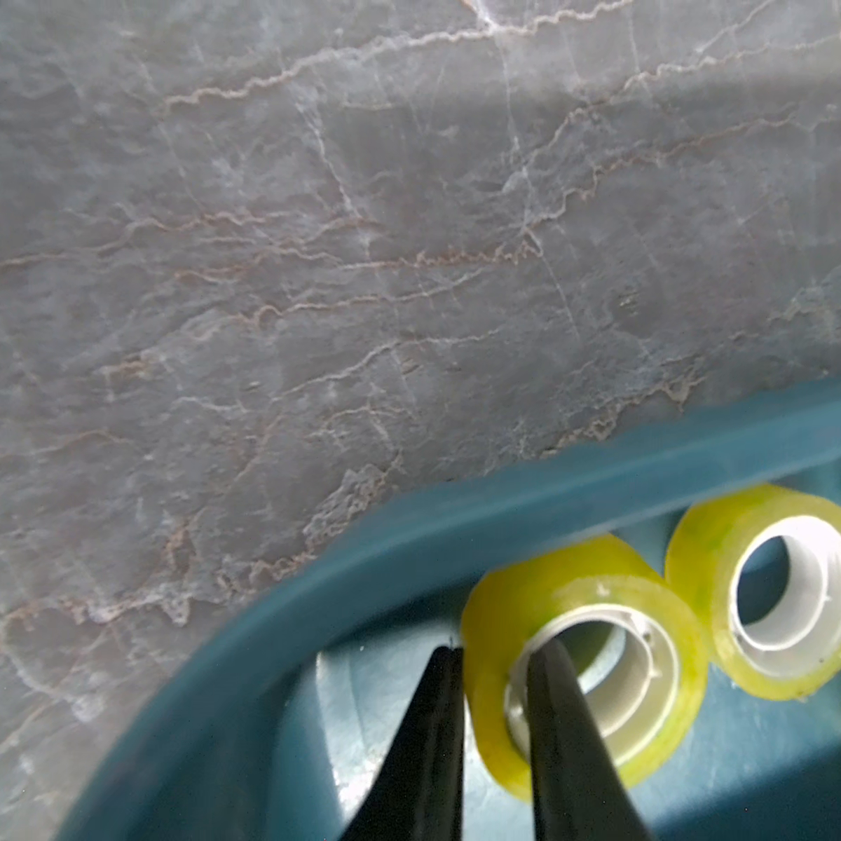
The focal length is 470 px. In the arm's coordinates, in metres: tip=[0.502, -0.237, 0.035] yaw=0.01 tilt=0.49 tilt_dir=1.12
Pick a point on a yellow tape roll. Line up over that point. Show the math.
Yellow tape roll: pixel (780, 655)
Spot straight below the gripper: (489, 674)
Gap right in the picture: about 0.076 m
Gap up in the picture: about -0.009 m (measured parallel to the ground, though from here the point appears above the landing spot)
Picture right, in the arm's axes = (cos(yaw), sin(yaw)) = (cos(0.01), sin(0.01)) = (1.000, 0.010)
Picture up, in the arm's axes = (-sin(yaw), cos(yaw)) = (-0.010, 1.000)
Move = gap right * picture right + gap up * picture up = 0.076 * (1.000, 0.010) + (-0.009) * (-0.010, 1.000) = (0.076, -0.008) m
New position = tip + move = (0.502, -0.237) + (0.076, -0.008) = (0.578, -0.245) m
Length of the move = sqrt(0.076^2 + (-0.008)^2) = 0.076 m
Lined up before the move (within 0.02 m)? 0.076 >= 0.02, so no
